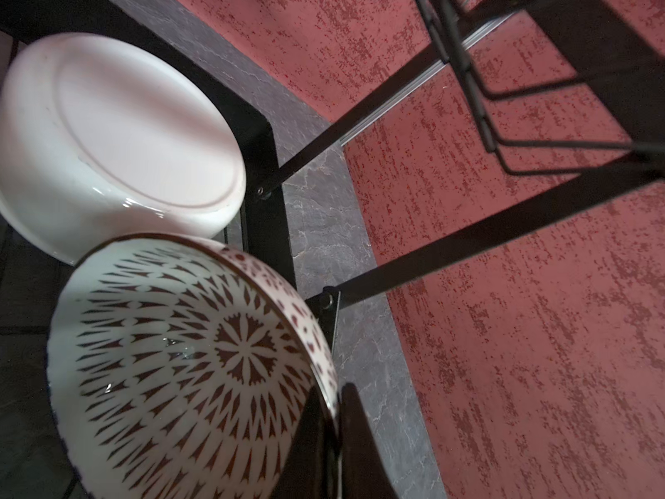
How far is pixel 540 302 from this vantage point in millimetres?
389

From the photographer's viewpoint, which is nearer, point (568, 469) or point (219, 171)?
point (219, 171)

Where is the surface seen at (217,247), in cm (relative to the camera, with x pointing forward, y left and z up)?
(8.4, 3.5, 0.1)

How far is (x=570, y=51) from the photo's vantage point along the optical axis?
105 mm

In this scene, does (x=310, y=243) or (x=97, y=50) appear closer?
(x=97, y=50)

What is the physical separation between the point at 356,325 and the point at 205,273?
0.26 meters

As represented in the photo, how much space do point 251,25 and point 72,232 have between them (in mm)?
385

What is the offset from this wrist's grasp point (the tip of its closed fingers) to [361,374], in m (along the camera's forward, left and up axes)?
(0.226, -0.035, -0.083)

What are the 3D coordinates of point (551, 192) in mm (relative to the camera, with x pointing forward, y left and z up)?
(115, -89, 22)

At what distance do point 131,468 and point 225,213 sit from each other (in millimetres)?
109

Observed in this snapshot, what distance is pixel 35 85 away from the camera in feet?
0.32

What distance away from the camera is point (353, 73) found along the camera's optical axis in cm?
49.3

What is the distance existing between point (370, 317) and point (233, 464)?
27.9 centimetres

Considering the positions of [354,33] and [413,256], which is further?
[354,33]

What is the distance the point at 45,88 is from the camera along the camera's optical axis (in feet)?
0.33

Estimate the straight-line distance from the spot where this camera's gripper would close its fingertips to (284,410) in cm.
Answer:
3.7

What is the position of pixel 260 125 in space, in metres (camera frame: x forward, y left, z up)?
(0.228, 0.059, 0.096)

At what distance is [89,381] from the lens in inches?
4.40

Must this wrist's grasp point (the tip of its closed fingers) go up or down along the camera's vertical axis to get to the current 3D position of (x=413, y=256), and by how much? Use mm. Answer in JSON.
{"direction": "up", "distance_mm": 45}

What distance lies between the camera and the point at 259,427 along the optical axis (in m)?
0.13

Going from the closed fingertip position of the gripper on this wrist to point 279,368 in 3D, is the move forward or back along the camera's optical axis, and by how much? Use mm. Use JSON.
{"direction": "forward", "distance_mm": 30}

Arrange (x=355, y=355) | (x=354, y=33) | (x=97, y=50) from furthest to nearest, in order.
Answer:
(x=354, y=33), (x=355, y=355), (x=97, y=50)

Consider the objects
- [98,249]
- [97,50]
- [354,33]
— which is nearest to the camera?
[98,249]

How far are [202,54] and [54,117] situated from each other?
0.866ft

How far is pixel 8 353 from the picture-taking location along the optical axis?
12.1 centimetres

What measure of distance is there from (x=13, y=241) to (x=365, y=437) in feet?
0.60

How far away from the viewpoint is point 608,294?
1.154ft
